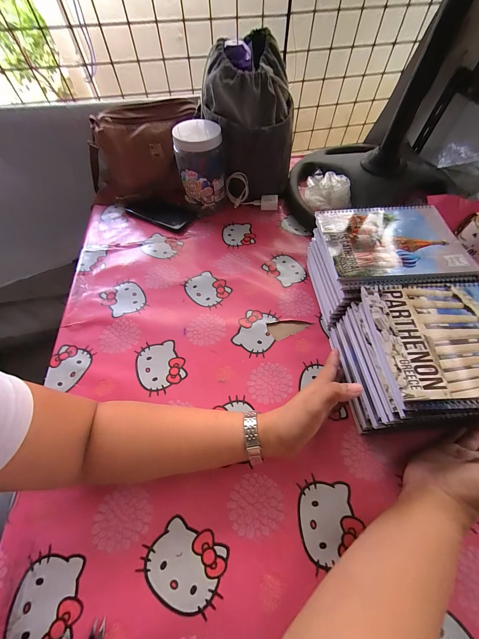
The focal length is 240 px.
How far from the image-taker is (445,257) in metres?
0.34

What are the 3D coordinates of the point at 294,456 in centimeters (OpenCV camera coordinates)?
(7.3, 18.2, 32.1)

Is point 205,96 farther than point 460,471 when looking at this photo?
Yes

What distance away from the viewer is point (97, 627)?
243 millimetres

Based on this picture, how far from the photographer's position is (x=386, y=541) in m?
0.23

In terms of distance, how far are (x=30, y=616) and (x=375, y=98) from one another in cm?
116.6

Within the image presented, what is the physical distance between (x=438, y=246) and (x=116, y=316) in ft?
1.74

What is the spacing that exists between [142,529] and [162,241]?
0.49m

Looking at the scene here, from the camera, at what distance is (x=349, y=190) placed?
1.742ft

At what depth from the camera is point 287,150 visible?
0.52 metres

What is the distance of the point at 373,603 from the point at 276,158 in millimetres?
680

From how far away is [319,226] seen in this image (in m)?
0.40

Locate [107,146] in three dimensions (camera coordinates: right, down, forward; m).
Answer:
(-0.291, -0.383, 0.532)

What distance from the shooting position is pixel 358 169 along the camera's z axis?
1.755 feet

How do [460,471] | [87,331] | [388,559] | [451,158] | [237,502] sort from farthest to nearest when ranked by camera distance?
1. [451,158]
2. [87,331]
3. [237,502]
4. [460,471]
5. [388,559]

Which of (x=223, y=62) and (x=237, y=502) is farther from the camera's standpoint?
(x=223, y=62)

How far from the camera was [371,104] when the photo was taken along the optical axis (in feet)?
2.21

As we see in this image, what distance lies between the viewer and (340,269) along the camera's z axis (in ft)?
1.11

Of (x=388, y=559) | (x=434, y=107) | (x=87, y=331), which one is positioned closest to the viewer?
(x=388, y=559)

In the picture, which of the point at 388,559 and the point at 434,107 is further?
the point at 434,107

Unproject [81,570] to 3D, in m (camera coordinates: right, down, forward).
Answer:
(-0.176, 0.279, 0.268)

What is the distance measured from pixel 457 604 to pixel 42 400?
0.49 meters

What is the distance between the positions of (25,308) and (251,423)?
3.675 ft
